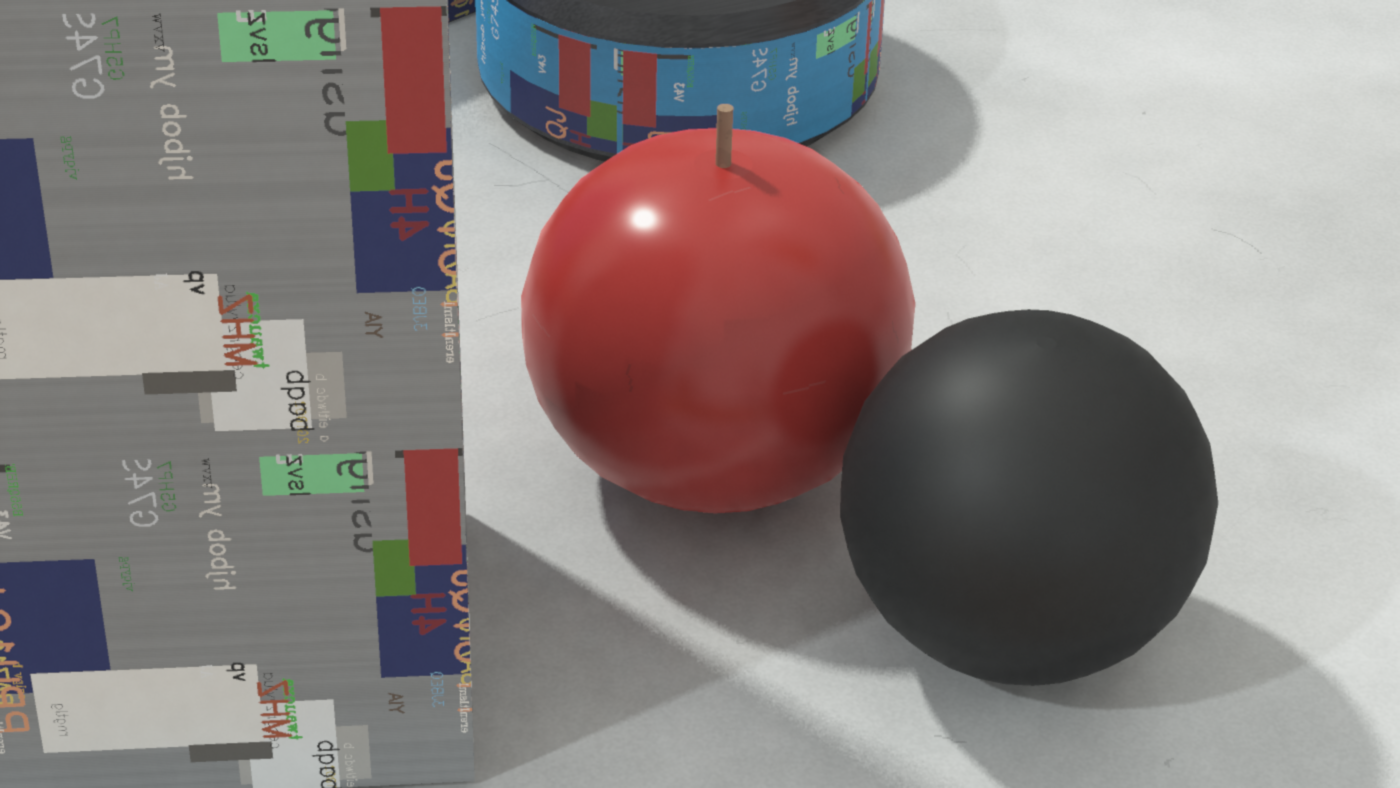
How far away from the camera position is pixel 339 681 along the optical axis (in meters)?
0.367

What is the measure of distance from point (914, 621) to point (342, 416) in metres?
0.094

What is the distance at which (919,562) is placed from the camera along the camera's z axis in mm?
374

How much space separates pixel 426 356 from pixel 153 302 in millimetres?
35

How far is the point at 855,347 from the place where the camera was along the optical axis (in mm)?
404

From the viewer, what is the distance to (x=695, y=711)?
39.6cm

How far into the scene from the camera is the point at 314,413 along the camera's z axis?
0.339 metres

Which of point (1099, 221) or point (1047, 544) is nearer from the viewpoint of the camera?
point (1047, 544)

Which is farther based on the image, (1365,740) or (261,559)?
(1365,740)

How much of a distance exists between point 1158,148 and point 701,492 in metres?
0.168

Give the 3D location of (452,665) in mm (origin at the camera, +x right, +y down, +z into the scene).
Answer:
(-35, 38, 367)

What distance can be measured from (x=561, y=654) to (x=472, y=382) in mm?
74

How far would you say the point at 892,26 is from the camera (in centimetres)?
57.5

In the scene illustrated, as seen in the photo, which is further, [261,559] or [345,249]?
[261,559]

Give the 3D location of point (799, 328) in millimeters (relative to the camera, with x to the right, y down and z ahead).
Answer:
(15, -10, 399)

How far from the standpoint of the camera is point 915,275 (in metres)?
0.494

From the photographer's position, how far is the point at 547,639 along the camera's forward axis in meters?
0.408

